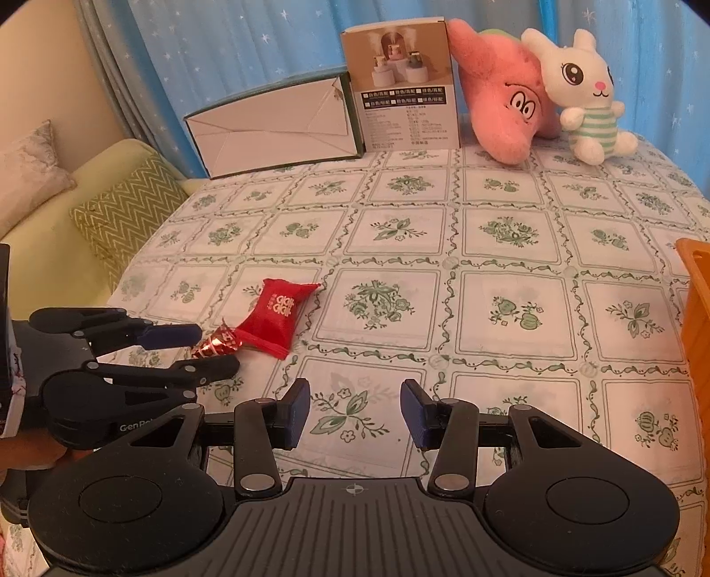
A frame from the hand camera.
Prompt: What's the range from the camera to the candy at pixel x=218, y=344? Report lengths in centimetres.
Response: 23.1 cm

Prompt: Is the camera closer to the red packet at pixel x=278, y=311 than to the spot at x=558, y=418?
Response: no

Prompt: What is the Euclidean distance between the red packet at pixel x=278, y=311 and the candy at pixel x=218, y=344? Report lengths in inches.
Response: 2.1 in

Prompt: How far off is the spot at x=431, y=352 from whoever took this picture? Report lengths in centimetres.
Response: 21.0 cm

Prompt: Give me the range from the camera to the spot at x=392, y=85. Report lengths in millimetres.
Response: 357 mm

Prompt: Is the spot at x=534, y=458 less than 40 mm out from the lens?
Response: no

